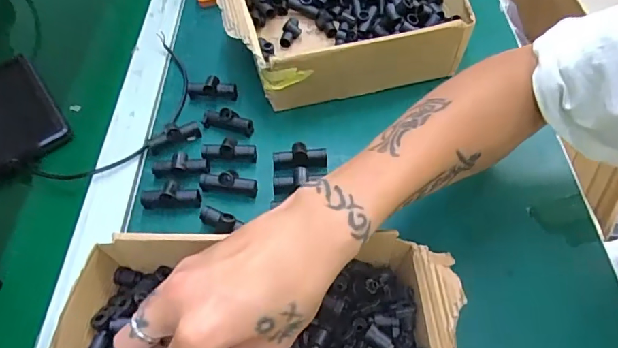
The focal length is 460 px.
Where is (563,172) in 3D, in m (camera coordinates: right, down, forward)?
(0.231, -0.001, 0.418)

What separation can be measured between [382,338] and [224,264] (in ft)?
0.382

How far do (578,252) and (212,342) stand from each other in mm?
307

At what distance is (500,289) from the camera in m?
0.388

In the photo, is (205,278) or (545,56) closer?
(205,278)

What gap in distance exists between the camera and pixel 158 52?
0.531 meters

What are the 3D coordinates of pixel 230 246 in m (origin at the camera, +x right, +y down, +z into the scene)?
(-0.043, 0.039, 0.249)

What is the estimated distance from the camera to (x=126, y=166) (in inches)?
16.94

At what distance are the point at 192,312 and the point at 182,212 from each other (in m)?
0.190

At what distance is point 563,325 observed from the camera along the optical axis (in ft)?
1.207

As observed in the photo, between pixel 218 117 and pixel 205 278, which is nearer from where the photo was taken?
pixel 205 278

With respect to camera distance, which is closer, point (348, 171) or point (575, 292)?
point (348, 171)

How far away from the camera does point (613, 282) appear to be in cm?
36.4

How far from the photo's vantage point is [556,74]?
1.028 feet

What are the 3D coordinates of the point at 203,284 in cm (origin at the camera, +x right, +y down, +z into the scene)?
(-5.4, 5.6, 23.5)

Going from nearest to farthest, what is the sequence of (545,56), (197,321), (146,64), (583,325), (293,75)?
(197,321) → (545,56) → (583,325) → (293,75) → (146,64)

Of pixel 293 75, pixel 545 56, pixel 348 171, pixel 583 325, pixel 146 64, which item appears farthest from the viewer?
pixel 146 64

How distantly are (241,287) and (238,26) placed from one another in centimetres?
30.0

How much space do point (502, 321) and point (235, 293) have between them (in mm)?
256

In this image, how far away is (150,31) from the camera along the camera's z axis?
21.57 inches

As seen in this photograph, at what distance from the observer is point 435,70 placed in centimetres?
47.5

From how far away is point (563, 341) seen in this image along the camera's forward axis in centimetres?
36.5

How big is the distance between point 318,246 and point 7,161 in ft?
1.135
